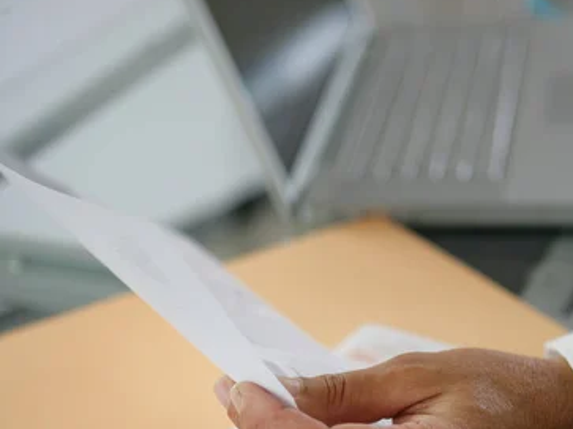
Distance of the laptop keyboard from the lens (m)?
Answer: about 1.109 metres
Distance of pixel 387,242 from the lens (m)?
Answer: about 1.012 metres
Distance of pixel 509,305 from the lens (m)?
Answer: about 0.918 metres
